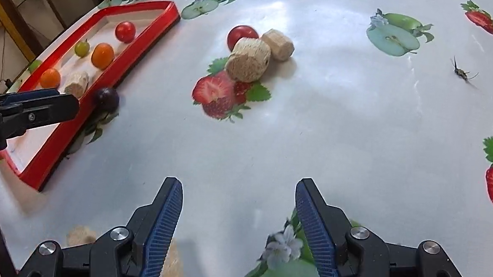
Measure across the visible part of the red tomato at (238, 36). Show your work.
Actual size ≈ 2.9 cm
Opposite edges: (227, 41), (254, 29)
Apparent size = √((254 - 227)² + (41 - 29)²) = 30 px
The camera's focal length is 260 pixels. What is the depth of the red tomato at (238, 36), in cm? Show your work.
Depth = focal length × actual size / apparent size = 260 × 2.9 / 30 = 25.1 cm
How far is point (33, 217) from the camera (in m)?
0.19
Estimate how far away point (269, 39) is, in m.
0.23
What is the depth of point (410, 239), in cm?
11.8
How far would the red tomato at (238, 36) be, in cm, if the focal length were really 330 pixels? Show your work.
Depth = focal length × actual size / apparent size = 330 × 2.9 / 30 = 31.9 cm
